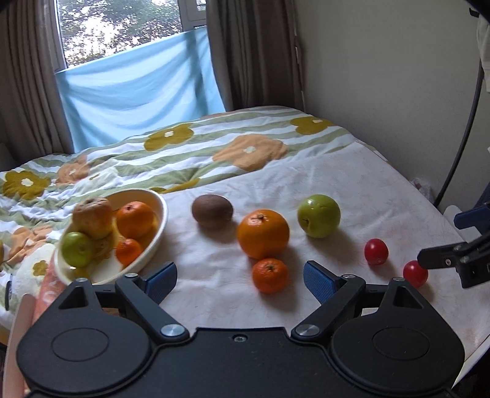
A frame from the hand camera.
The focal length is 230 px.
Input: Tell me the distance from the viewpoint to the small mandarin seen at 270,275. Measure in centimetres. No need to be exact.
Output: It's about 22cm away.
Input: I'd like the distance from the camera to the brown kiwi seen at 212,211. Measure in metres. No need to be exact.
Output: 0.30m, roughly.
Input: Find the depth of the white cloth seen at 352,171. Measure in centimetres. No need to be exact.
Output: 38cm, roughly.
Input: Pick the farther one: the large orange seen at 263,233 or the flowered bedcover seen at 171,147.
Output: The farther one is the flowered bedcover.
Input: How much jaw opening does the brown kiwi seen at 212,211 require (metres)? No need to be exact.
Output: Roughly 0.06m.
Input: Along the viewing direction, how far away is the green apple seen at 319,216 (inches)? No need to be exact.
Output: Its depth is about 10in.
